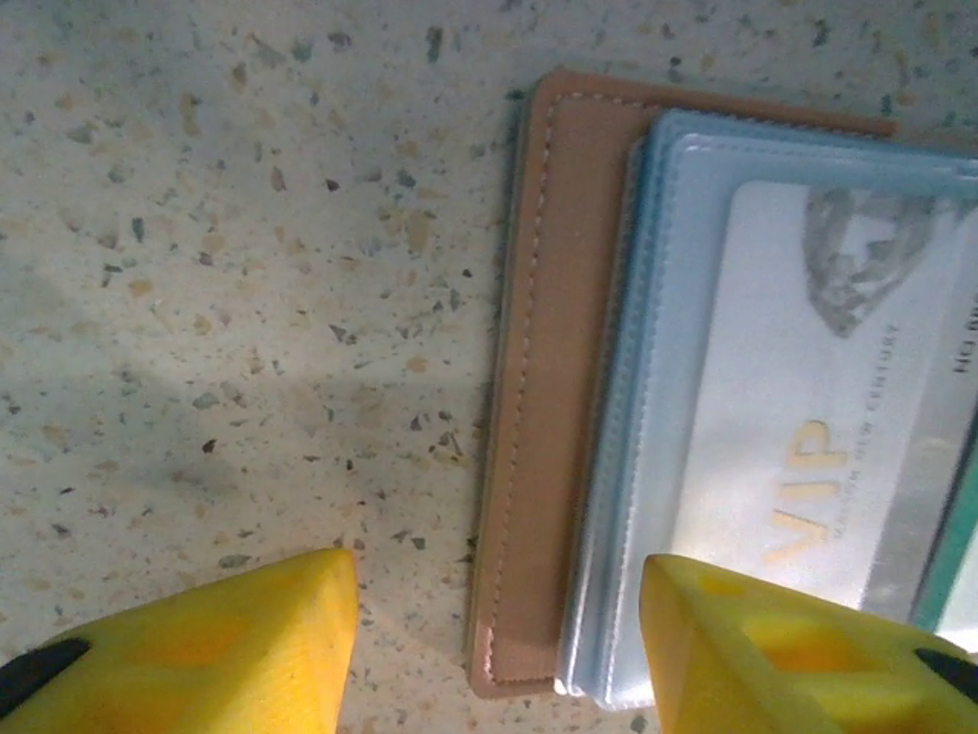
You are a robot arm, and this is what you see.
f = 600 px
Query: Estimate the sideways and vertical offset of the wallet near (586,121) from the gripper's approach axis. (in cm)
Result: Shift 1.2 cm to the right and 6.5 cm up.
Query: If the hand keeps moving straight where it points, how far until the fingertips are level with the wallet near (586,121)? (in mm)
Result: 25 mm from the fingertips.
